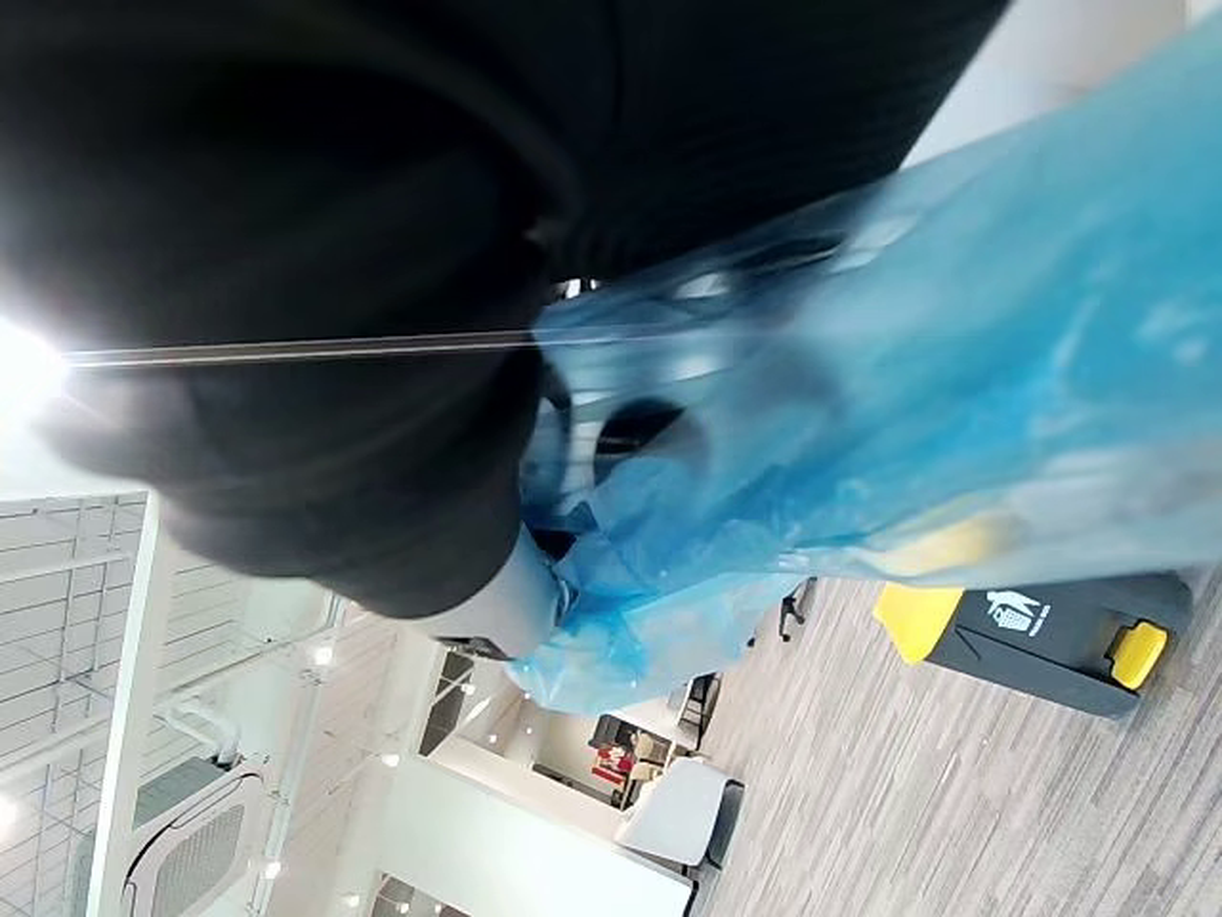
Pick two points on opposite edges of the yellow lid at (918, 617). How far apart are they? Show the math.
True span ≈ 14.6 cm
Edge pixels: (879, 598), (942, 629)
Span in pixels = sqrt((942 - 879)^2 + (629 - 598)^2) = 70 px
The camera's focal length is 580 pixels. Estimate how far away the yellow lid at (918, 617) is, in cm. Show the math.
Distance from the camera = focal length * true span / span in pixels = 580 * 14.6 / 70 = 121.0 cm
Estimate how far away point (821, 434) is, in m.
0.146
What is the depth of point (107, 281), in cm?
10.5
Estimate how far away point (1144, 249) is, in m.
0.105
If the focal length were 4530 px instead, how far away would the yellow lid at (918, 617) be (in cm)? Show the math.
Distance from the camera = focal length * true span / span in pixels = 4530 * 14.6 / 70 = 944.8 cm
